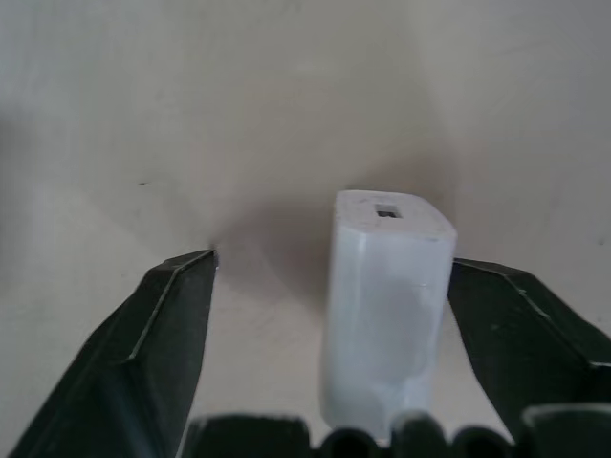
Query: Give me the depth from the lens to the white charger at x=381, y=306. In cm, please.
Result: 7.9
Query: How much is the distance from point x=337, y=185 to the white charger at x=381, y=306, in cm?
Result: 3.6
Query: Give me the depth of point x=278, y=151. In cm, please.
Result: 9.8
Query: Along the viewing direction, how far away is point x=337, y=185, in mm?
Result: 101
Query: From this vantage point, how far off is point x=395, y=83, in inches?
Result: 3.6
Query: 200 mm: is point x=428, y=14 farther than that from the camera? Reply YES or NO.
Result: NO
